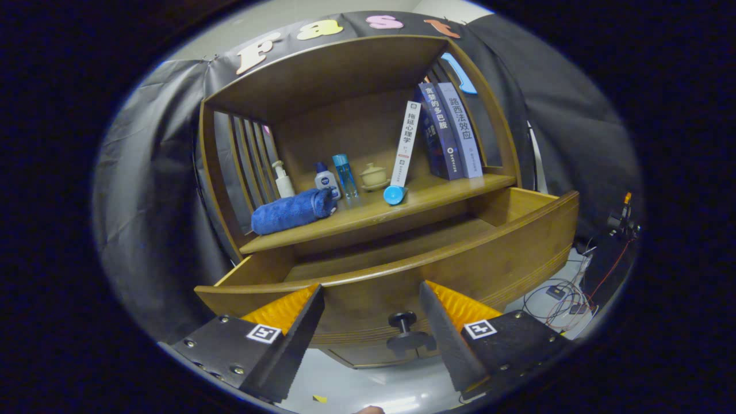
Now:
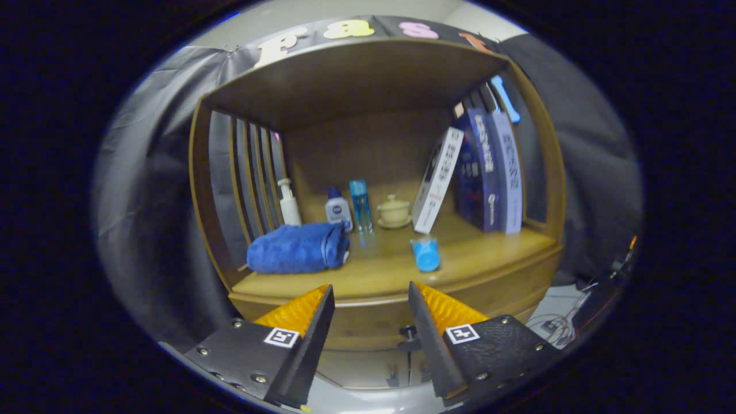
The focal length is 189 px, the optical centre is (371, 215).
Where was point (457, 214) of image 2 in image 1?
[432, 173]
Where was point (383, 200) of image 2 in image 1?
[364, 169]
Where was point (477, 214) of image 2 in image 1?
[442, 166]
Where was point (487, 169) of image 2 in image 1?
[442, 127]
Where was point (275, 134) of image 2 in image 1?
[265, 127]
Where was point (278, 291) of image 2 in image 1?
[278, 242]
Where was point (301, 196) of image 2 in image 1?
[293, 175]
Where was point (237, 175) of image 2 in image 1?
[239, 159]
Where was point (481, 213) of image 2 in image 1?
[444, 164]
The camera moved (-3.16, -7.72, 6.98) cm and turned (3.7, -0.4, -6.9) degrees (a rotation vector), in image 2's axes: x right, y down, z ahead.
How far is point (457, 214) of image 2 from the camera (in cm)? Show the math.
In image 1: (432, 173)
Lens distortion: too large to triangulate
Depth: about 46.1 cm
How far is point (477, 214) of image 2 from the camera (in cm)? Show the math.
In image 1: (442, 166)
Lens distortion: too large to triangulate
Depth: about 33.6 cm
